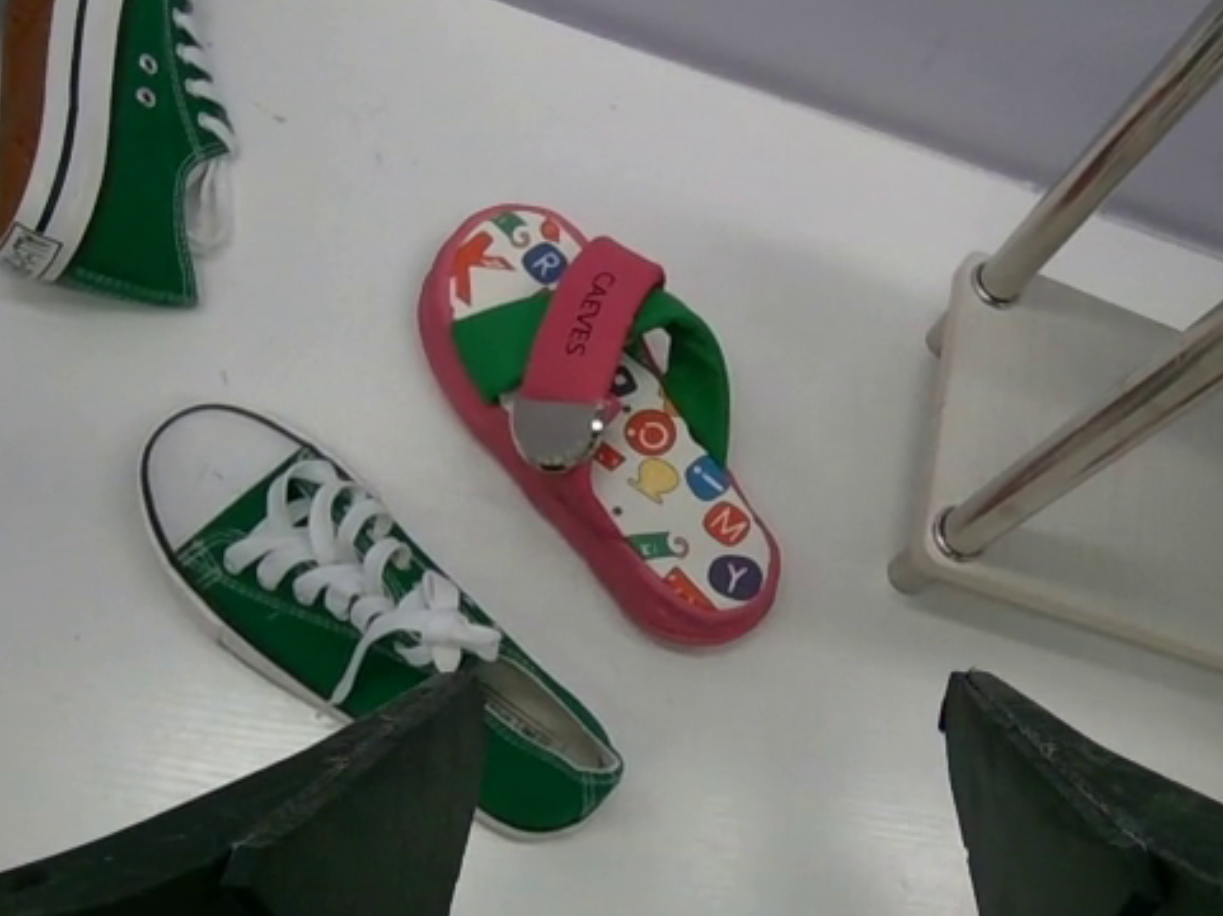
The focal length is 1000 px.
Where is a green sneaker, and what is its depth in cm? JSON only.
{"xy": [291, 561], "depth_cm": 40.9}
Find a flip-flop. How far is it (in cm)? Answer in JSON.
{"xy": [583, 375], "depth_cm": 45.6}
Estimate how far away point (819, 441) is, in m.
0.572
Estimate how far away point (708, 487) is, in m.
0.501
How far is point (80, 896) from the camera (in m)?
0.068
